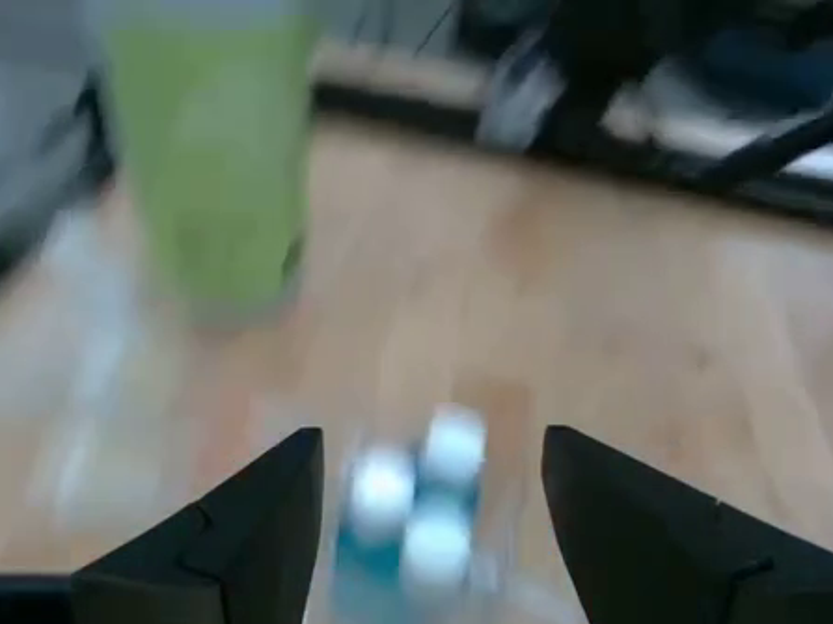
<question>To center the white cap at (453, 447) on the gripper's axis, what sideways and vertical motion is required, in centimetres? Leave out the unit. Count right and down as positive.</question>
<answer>[+1.9, +5.7]</answer>
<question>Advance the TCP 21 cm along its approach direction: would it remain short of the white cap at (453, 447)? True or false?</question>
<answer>false</answer>
